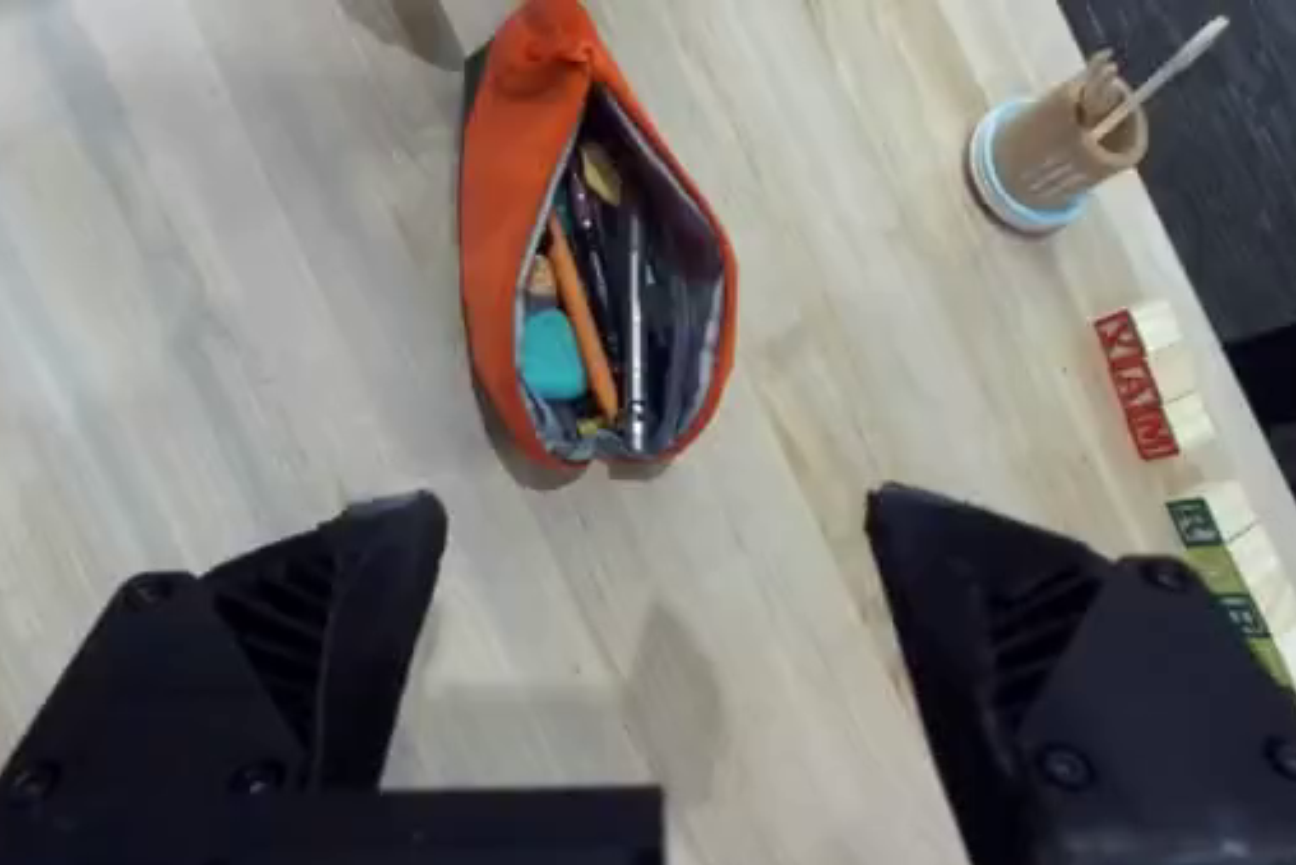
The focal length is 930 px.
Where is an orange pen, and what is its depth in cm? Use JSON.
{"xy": [572, 292], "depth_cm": 42.8}
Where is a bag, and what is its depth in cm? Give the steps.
Location: (595, 243)
Edge pixels: (459, 238), (716, 224)
Size in pixels = sqrt((716 - 459)^2 + (238 - 224)^2) = 257 px
True size ≈ 11.7 cm
Distance from the camera = focal length * true size / size in pixels = 930 * 11.7 / 257 = 42.3 cm
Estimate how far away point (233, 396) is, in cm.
42.2
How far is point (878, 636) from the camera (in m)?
0.498
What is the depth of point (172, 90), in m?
0.434
